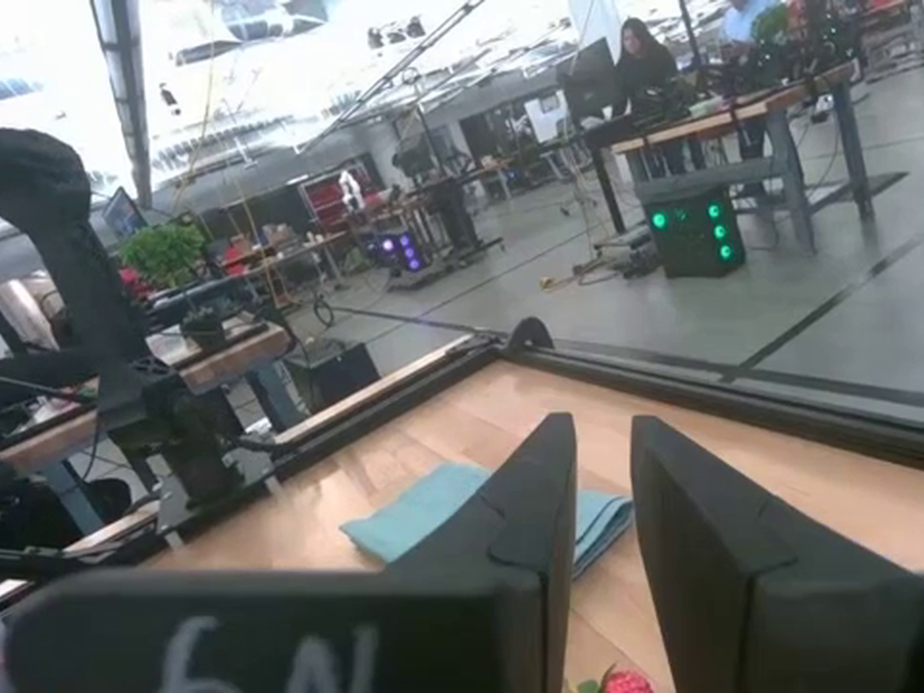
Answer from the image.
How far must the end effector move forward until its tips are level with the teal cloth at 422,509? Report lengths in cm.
33.3 cm
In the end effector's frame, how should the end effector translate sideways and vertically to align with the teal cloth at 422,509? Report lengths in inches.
left 4.5 in and down 9.8 in
